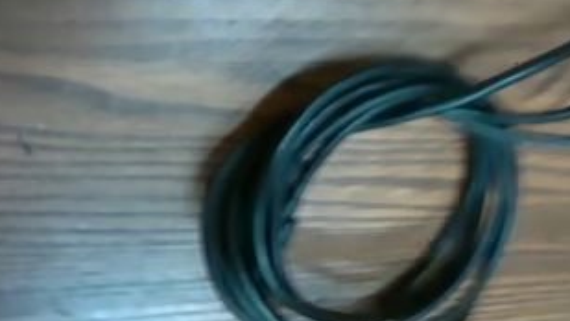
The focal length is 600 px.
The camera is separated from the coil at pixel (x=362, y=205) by 22.4 cm.
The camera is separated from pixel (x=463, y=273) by 24.2 cm.
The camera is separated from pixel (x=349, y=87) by 20.4 cm.
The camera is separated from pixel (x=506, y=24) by 21.5 cm.
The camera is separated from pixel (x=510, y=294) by 25.6 cm.
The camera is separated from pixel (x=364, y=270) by 23.3 cm.
